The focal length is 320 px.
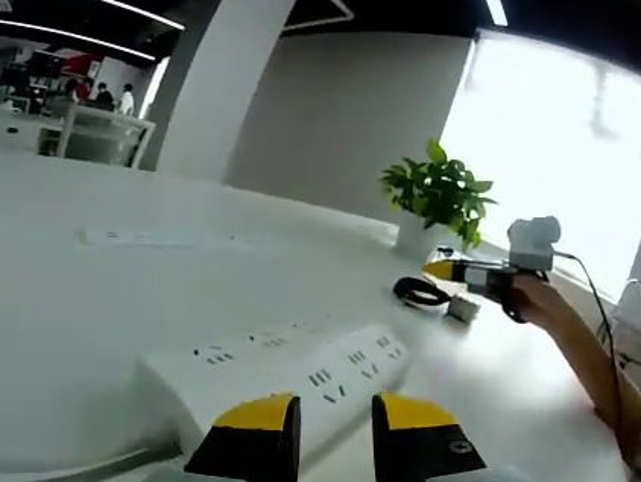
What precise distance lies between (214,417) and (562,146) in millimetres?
2651

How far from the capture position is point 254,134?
3605 millimetres

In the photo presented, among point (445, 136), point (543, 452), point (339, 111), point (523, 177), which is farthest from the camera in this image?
point (339, 111)

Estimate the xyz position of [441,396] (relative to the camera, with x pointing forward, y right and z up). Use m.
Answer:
(0.255, 0.110, -0.142)

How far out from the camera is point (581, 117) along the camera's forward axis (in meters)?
1.713

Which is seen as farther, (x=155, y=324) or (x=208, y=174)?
(x=208, y=174)

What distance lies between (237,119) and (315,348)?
10.324 feet

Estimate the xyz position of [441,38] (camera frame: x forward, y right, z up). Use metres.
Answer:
(2.334, 1.079, 1.834)

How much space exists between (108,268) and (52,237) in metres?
0.086

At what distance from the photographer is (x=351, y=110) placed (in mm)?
2859

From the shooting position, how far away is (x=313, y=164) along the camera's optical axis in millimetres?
3088

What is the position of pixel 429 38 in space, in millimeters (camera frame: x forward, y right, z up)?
(2400, 984, 1860)

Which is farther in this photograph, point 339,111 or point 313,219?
point 339,111

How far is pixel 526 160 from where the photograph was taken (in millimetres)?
2014

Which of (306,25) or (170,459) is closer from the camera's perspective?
(170,459)

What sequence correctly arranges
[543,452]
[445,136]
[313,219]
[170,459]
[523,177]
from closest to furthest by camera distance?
1. [170,459]
2. [543,452]
3. [313,219]
4. [523,177]
5. [445,136]

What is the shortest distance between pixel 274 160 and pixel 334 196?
0.920 meters

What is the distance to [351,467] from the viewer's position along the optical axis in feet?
0.496

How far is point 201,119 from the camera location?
2.661 m

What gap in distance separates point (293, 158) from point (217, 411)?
128.28 inches

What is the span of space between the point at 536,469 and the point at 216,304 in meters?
0.320

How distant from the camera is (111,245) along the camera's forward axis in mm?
299

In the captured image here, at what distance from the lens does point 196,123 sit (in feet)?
8.696
